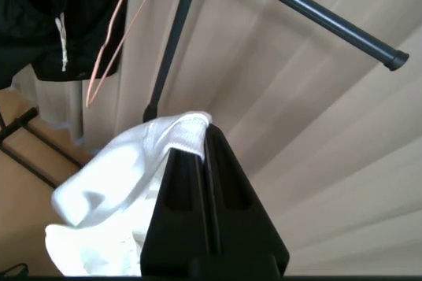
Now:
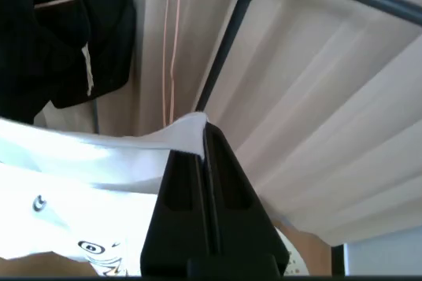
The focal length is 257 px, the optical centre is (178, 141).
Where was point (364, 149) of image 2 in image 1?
[326, 182]
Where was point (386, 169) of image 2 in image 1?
[348, 209]
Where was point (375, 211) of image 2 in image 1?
[338, 256]
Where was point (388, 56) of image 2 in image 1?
[347, 84]
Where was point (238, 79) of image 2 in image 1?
[214, 88]
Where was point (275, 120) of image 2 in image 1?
[242, 134]
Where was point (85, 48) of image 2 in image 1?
[59, 20]
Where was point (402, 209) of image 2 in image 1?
[364, 259]
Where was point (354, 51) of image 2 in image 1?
[318, 74]
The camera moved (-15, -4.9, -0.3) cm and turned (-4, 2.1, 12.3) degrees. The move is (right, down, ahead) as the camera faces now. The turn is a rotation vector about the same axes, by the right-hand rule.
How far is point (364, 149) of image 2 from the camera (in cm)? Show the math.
In image 1: (326, 182)
Lens distortion: small
Corrected for the turn = (326, 182) rotated by (4, -2.1, -12.3) degrees = (316, 133)
Disparity in x = 316 - 364 = -48 px
Pixels from centre = 316 - 178 = 138 px
Depth = (focal length * move right - pixels from centre * move ahead) / disparity = (257 * (-15) - 138 * (-0.3)) / (-48) = (-3855 - (-41.4)) / (-48) = -3813.6 / (-48) = 79.5 cm
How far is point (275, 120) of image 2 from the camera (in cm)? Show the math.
In image 1: (242, 134)
Lens distortion: small
Corrected for the turn = (242, 134) rotated by (4, -2.1, -12.3) degrees = (228, 104)
Disparity in x = 228 - 275 = -47 px
Pixels from centre = 228 - 178 = 50 px
Depth = (focal length * move right - pixels from centre * move ahead) / disparity = (257 * (-15) - 50 * (-0.3)) / (-47) = (-3855 - (-15)) / (-47) = -3840 / (-47) = 81.7 cm
